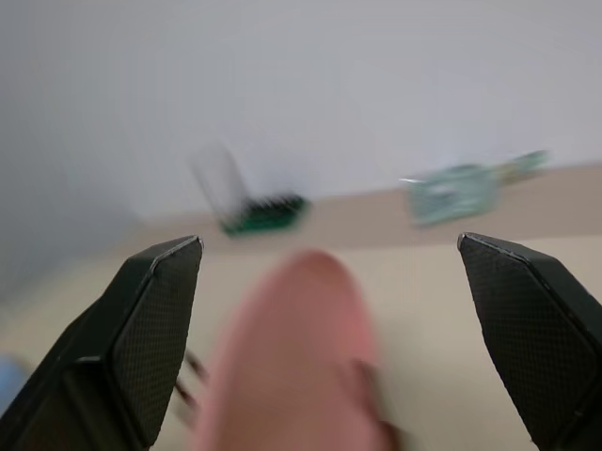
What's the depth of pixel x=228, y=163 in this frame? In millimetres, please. It's roughly 789 millimetres from the lens.
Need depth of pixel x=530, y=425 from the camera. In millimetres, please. Depth: 71 millimetres.
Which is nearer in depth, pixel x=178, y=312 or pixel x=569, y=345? Pixel x=569, y=345 is closest.
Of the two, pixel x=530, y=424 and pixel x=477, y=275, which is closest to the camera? It's pixel x=530, y=424.
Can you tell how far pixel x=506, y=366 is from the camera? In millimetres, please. 79 millimetres, roughly.
